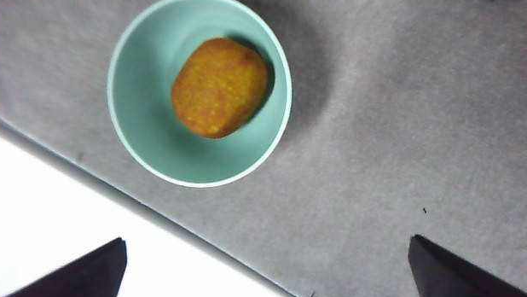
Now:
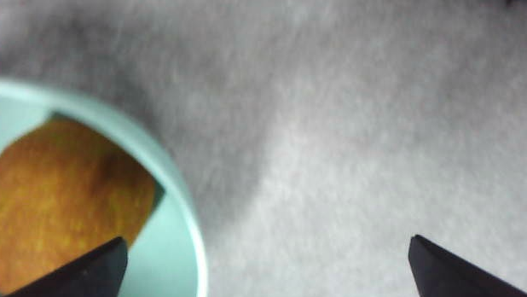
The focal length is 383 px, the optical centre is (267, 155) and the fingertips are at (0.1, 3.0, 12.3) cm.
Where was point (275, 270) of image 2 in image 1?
[330, 166]
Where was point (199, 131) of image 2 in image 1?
[296, 63]
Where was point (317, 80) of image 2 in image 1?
[369, 37]
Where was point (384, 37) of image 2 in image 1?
[412, 14]
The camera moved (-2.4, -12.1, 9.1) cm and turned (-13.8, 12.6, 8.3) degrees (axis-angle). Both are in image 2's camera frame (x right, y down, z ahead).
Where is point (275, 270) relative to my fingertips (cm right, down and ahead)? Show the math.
In image 1: (330, 166)
Lens distortion: small
With the camera's turn undone = (330, 166) rotated by (13.8, -12.6, -8.3) degrees = (240, 70)
Disparity in y = 70 − 270 = -200 px
Pixels from centre = 70 − 155 = -85 px
Depth = (focal length × move down − pixels from centre × move ahead) ÷ disparity = (383 × (-12.1) − (-85) × 9.1) ÷ (-200) = (-4634.3 − (-773.5)) ÷ (-200) = -3860.8 ÷ (-200) = 19.3 cm
Right of the camera = (x − centre x) × depth ÷ focal length = (275 − 267) × 19.3 ÷ 383 = 0.4 cm
Down from the camera = (y − centre y) × depth ÷ focal length = (270 − 155) × 19.3 ÷ 383 = 5.8 cm
Offset = (right, down, depth) − fingertips = (0.4, 5.8, 19.3) − (0.1, 3.0, 12.3) = (0.3, 2.8, 7.0) cm
If I closed now, would that point be between the fingertips? no
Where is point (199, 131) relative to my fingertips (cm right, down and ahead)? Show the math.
In image 1: (296, 63)
Lens distortion: small
With the camera's turn undone = (296, 63) rotated by (13.8, -12.6, -8.3) degrees = (188, -42)
Disparity in y = -42 − 131 = -173 px
Pixels from centre = -42 − 155 = -197 px
Depth = (focal length × move down − pixels from centre × move ahead) ÷ disparity = (383 × (-12.1) − (-197) × 9.1) ÷ (-173) = (-4634.3 − (-1792.7)) ÷ (-173) = -2841.6 ÷ (-173) = 16.4 cm
Right of the camera = (x − centre x) × depth ÷ focal length = (199 − 267) × 16.4 ÷ 383 = -2.9 cm
Down from the camera = (y − centre y) × depth ÷ focal length = (131 − 155) × 16.4 ÷ 383 = -1.0 cm
Offset = (right, down, depth) − fingertips = (-2.9, -1.0, 16.4) − (0.1, 3.0, 12.3) = (-3.0, -4.0, 4.1) cm
If I closed now, would that point be between the fingertips? no
